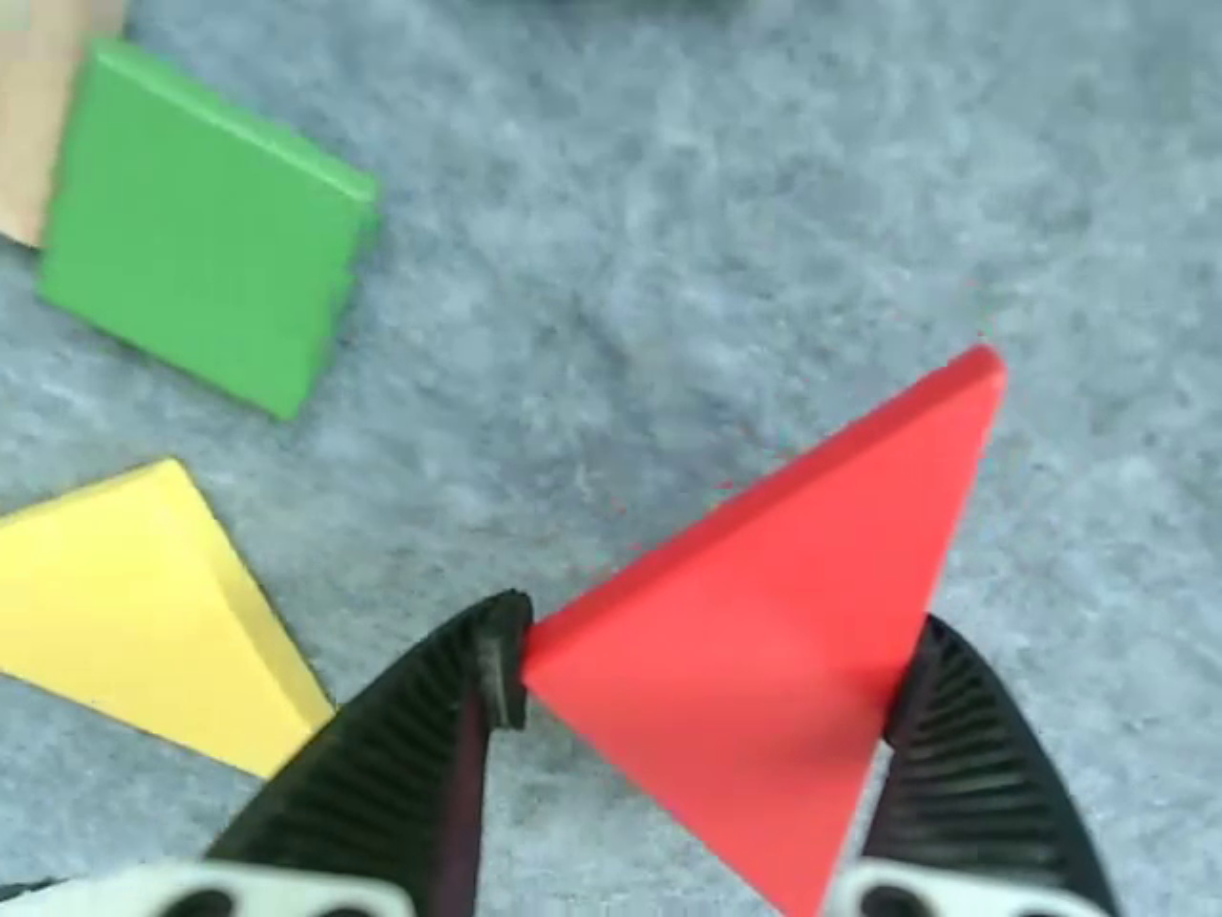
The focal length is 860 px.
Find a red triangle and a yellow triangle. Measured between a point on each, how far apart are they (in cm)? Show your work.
Red triangle: pixel (732, 669), depth: about 11.0 cm
Yellow triangle: pixel (138, 619), depth: about 13.6 cm
Difference in the image plane: about 9.0 cm
Depth difference = 13.6 - 11.0 = 2.6 cm
Distance = sqrt(difference in the image plane^2 + depth difference^2) = sqrt(9.0^2 + 2.6^2) = 9.4 cm
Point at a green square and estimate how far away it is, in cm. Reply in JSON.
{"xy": [205, 234], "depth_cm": 10.7}
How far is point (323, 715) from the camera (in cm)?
14.9
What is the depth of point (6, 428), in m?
0.131
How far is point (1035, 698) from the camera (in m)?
0.143
